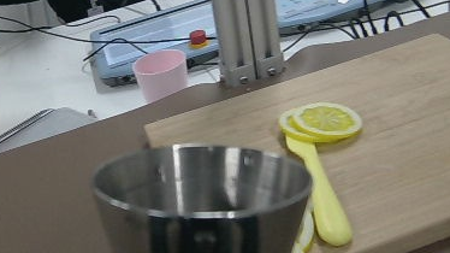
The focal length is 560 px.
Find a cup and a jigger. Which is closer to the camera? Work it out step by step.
Cup: at (159, 70), depth ≈ 81.9 cm
Jigger: at (201, 221), depth ≈ 10.1 cm
Compare the depths: 10.1 < 81.9
Answer: jigger
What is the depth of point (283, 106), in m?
0.535
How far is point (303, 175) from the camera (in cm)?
11.8
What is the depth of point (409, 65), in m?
0.550
